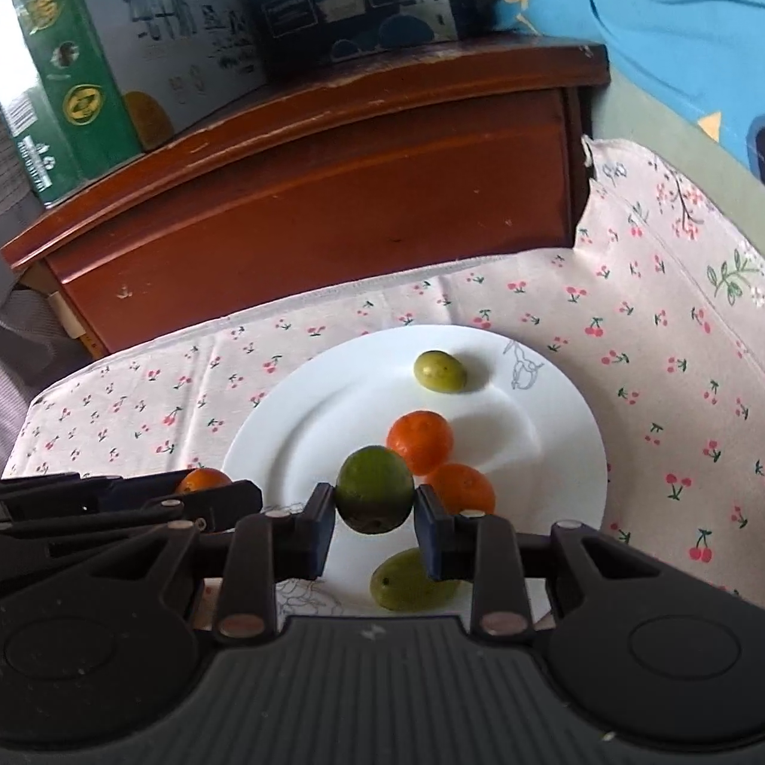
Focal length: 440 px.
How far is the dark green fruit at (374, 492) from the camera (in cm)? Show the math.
True span: about 2.8 cm
Edge pixels: (374, 445), (374, 533)
Span in pixels = 533 - 445 = 88 px
Distance = focal length * true span / span in pixels = 440 * 2.8 / 88 = 14.0 cm
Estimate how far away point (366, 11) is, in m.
0.34
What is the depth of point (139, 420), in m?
0.32
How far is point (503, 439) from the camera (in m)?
0.22
